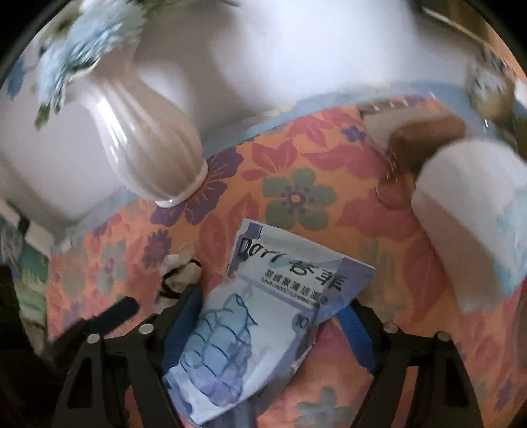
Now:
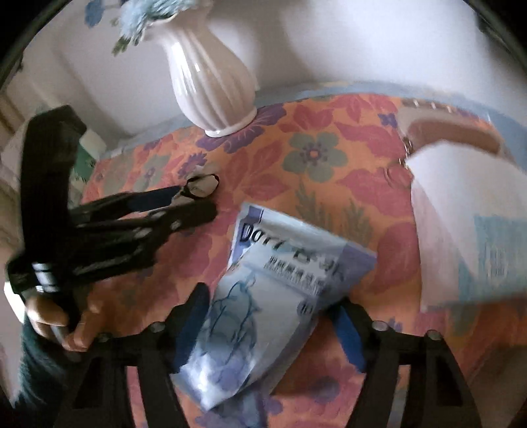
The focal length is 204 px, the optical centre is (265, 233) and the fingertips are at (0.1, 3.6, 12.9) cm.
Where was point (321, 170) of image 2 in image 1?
[314, 215]
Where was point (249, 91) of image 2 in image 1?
[195, 142]
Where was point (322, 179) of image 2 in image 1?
[319, 226]
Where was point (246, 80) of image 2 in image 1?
[189, 129]
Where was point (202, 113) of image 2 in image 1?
[148, 181]
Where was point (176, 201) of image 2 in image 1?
[158, 307]
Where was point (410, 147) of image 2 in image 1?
[395, 158]
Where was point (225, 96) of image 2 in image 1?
[169, 154]
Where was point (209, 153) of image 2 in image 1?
[170, 228]
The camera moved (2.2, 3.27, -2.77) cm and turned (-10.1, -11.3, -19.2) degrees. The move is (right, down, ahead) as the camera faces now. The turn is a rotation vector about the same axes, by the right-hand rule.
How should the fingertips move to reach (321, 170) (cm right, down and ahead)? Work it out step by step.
Same point in image 1: (314, 215)
Lens distortion: small
Corrected for the turn = (314, 215) rotated by (10.1, 11.3, 19.2) degrees = (370, 202)
Shift in x = 370 - 321 = 49 px
Pixels from centre = 370 - 265 = 105 px
Depth = (focal length × move right - pixels from centre × move ahead) / shift = (204 × 2.2 - 105 × (-2.77)) / 49 = (448.8 - (-290.85)) / 49 = 739.65 / 49 = 15.1 cm
Right of the camera ≈ 4.4 cm
Down from the camera ≈ -5.0 cm
Offset = (right, down, depth) - fingertips = (4.4, -5.0, 15.1) - (0.1, 3.6, 12.9) = (4.3, -8.6, 2.2) cm
Between the fingers? no
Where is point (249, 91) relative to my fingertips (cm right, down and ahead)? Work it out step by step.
Same point in image 1: (195, 142)
Lens distortion: noticeable, but triangulation still works here
Corrected for the turn = (195, 142) rotated by (10.1, 11.3, 19.2) degrees = (274, 86)
Shift in x = 274 - 249 = 25 px
Pixels from centre = 274 - 265 = 9 px
Depth = (focal length × move right - pixels from centre × move ahead) / shift = (204 × 2.2 - 9 × (-2.77)) / 25 = (448.8 - (-24.93)) / 25 = 473.73 / 25 = 18.9 cm
Right of the camera ≈ -1.9 cm
Down from the camera ≈ -16.0 cm
Offset = (right, down, depth) - fingertips = (-1.9, -16.0, 18.9) - (0.1, 3.6, 12.9) = (-2.0, -19.6, 6.0) cm
Between the fingers? no
